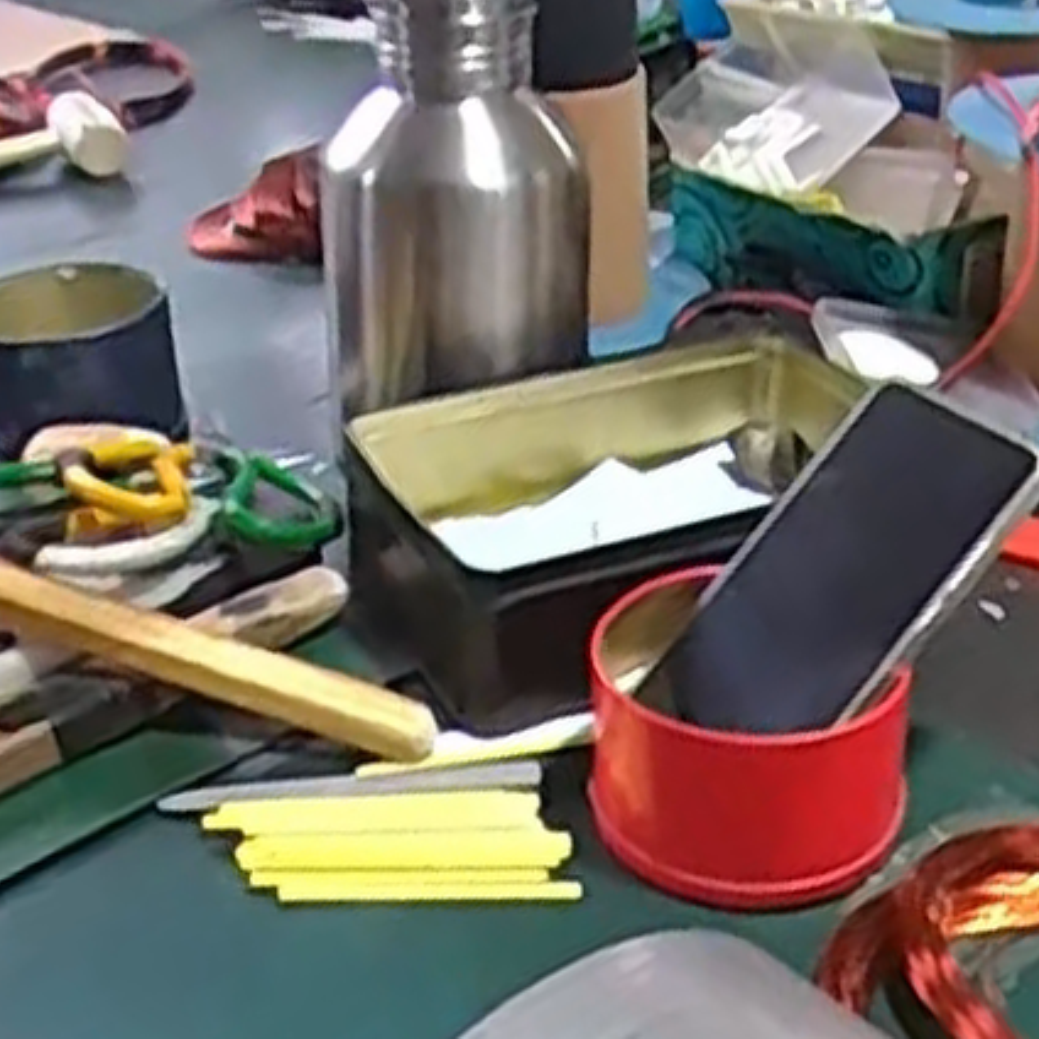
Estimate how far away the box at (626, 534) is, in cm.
69.1
